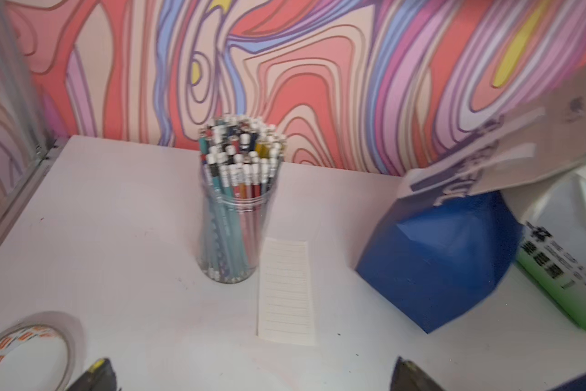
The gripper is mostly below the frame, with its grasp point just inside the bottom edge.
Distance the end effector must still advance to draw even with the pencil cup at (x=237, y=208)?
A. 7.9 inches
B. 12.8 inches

A. 7.9 inches

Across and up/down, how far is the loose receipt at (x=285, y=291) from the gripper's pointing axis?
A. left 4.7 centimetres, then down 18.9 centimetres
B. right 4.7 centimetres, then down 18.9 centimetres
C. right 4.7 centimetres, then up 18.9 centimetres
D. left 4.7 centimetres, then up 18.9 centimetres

B. right 4.7 centimetres, then down 18.9 centimetres

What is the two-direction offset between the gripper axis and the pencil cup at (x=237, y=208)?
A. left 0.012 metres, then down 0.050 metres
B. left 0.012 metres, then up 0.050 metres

A. left 0.012 metres, then down 0.050 metres

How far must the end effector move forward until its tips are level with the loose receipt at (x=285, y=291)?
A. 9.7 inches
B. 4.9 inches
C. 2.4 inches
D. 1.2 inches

A. 9.7 inches

